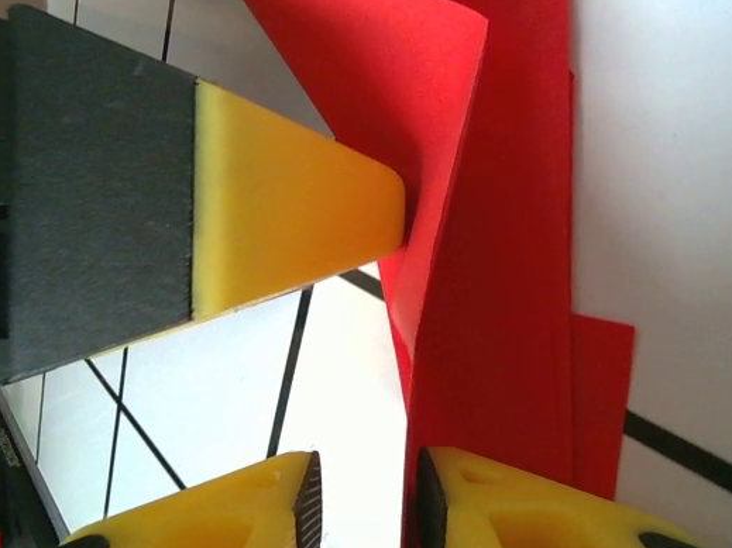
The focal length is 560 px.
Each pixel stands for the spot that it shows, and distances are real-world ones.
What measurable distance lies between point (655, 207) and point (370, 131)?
5.8 centimetres

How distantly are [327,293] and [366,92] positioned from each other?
1.90 inches

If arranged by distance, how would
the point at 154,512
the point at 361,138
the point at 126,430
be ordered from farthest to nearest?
the point at 126,430, the point at 361,138, the point at 154,512

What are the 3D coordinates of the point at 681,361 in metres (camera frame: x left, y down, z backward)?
(-0.046, 0.013, -0.081)

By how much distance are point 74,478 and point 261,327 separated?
19.0 cm

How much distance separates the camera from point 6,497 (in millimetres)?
336

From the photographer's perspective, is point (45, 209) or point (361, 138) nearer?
point (45, 209)

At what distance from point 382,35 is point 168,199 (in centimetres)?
5.7

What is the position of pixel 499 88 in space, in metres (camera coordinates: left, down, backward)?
(-0.023, -0.032, -0.095)

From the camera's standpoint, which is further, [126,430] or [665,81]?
[126,430]

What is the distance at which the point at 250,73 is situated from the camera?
156 millimetres

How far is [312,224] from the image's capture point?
0.09 metres

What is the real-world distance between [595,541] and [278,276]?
55mm

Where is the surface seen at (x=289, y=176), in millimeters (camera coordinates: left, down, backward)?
(12, -15, -86)

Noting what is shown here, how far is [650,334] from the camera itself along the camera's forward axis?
3.31 inches

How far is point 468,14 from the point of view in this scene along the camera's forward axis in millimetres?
98

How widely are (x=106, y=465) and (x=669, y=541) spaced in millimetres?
243

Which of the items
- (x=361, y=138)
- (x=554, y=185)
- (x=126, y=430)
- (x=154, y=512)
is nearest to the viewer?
(x=154, y=512)

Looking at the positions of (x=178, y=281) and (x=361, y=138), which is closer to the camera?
(x=178, y=281)

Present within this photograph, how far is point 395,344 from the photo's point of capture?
120 millimetres

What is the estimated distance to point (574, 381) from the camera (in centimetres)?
9.1

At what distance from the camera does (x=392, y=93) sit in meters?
0.11

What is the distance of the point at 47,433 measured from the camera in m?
0.31
